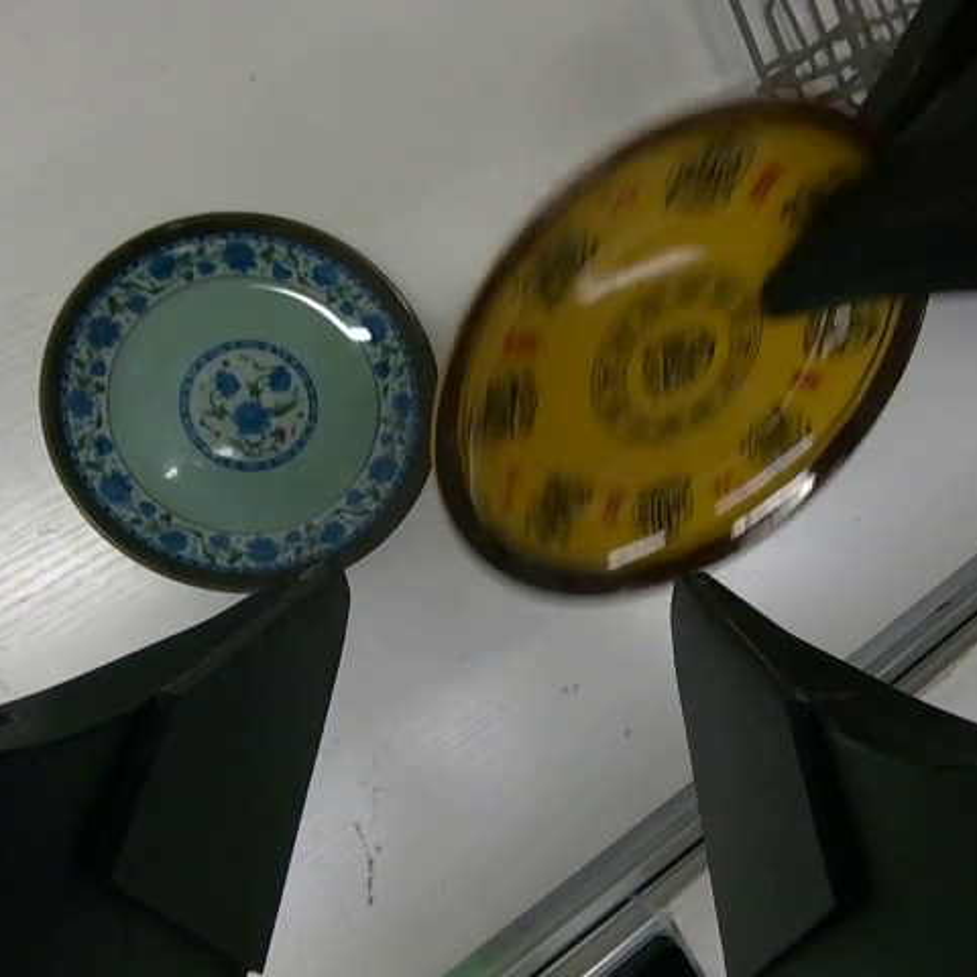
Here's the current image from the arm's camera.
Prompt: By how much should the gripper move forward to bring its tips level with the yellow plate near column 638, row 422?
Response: 6.6cm

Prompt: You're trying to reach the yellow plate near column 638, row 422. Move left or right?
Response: Right

